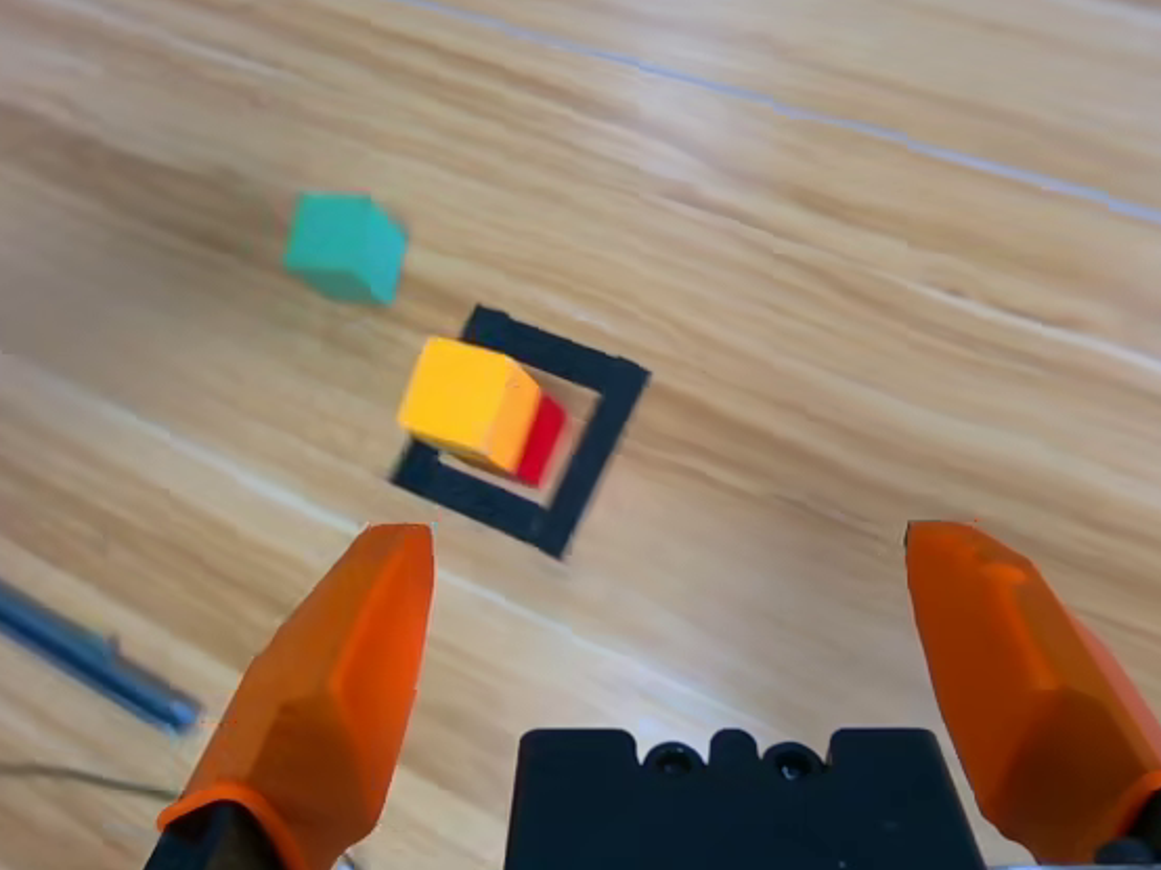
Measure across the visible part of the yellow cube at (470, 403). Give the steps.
True size ≈ 5.5 cm
Endpoints: (408, 383), (532, 424)
Apparent size = √((532 - 408)² + (424 - 383)²) = 131 px
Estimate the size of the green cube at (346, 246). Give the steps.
True size ≈ 5.5 cm
Endpoints: (291, 235), (402, 258)
Apparent size = √((402 - 291)² + (258 - 235)²) = 113 px
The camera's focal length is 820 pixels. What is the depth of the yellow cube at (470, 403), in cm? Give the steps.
Depth = focal length × true size / apparent size = 820 × 5.5 / 131 = 34.4 cm
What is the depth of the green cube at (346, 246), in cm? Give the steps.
Depth = focal length × true size / apparent size = 820 × 5.5 / 113 = 39.9 cm
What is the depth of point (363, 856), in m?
0.385
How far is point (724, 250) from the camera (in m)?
0.411
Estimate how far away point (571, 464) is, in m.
0.404
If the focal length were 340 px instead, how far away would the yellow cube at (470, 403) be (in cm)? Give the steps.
Depth = focal length × true size / apparent size = 340 × 5.5 / 131 = 14.3 cm
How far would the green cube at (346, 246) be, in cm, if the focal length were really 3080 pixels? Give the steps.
Depth = focal length × true size / apparent size = 3080 × 5.5 / 113 = 149.9 cm
